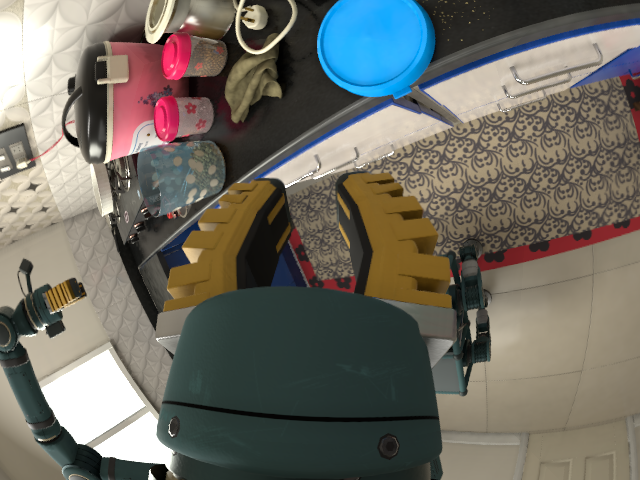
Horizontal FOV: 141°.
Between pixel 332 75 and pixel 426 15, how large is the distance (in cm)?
12.9

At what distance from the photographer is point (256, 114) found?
1.212ft

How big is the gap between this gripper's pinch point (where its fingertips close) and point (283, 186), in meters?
0.019

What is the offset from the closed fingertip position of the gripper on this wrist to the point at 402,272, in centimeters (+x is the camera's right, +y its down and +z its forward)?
(2.6, 2.0, -5.0)

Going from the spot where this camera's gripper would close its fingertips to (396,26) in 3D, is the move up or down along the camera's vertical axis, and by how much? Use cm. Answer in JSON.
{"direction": "up", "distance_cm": 21.0}

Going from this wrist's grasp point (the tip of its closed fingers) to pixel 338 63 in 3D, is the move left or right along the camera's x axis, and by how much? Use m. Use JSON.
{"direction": "right", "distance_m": 0.025}

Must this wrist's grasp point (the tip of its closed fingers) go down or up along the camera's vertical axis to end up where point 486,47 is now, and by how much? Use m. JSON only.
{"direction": "up", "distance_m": 0.180}

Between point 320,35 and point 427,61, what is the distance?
0.131 meters

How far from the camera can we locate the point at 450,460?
46.14 inches

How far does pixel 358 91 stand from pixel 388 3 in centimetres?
11.3

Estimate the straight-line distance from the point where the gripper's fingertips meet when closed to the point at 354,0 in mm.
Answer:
278

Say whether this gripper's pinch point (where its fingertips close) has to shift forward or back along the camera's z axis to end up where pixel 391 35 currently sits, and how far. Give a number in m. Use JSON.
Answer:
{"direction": "forward", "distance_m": 0.086}

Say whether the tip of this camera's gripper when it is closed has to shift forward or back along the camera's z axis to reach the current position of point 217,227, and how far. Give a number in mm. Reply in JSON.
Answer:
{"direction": "back", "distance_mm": 27}

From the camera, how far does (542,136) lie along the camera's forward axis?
2.203ft

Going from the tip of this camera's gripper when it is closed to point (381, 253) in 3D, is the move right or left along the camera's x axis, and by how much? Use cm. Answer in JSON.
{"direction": "right", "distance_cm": 2.2}

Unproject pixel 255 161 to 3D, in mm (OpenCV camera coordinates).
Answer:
(-106, -129, 406)

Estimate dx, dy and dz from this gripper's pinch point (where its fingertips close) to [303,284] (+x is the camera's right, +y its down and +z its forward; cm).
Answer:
(-10.5, 30.3, 156.5)

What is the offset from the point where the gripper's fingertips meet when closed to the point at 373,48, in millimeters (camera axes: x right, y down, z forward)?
(61, -193, 103)

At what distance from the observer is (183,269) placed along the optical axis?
0.076 m

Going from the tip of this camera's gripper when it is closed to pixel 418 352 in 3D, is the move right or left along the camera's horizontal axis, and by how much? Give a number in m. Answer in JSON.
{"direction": "right", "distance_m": 0.024}
